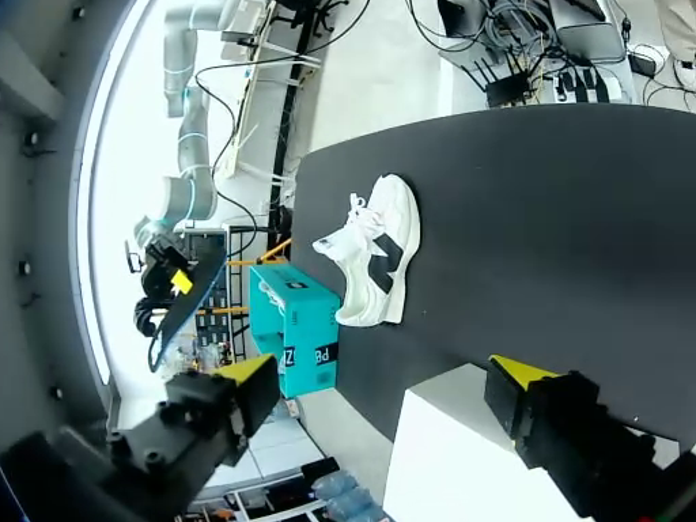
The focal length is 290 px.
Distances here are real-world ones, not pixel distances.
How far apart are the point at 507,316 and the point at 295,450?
3375 mm

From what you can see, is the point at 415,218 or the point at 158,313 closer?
the point at 415,218

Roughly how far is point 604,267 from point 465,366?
0.837ft

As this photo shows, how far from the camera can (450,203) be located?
439 millimetres

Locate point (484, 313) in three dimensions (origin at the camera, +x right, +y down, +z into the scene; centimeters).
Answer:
(20.2, 7.9, 38.7)

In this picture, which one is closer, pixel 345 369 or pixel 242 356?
pixel 345 369

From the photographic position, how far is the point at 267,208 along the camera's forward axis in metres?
3.450

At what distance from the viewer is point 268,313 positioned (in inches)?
41.90

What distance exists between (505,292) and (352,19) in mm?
3082

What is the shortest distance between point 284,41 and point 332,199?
366.0 centimetres

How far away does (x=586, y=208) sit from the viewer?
0.822 feet

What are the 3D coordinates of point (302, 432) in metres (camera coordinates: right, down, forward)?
(-0.630, 2.152, 3.107)

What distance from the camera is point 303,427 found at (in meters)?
3.205

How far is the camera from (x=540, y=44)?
66.8 centimetres

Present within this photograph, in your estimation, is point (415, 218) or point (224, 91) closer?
point (415, 218)

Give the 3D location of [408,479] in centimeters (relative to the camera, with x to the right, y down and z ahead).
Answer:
(7.8, 32.4, 32.5)

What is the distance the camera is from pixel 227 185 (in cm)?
312.4

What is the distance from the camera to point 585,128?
236 mm

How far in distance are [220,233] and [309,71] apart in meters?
2.189

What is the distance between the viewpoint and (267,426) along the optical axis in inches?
123.79

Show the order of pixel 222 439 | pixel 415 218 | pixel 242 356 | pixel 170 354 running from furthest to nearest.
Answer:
pixel 242 356 > pixel 170 354 > pixel 415 218 > pixel 222 439

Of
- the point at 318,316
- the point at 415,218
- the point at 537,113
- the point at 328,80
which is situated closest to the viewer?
the point at 537,113

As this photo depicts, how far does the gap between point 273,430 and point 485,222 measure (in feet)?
12.074
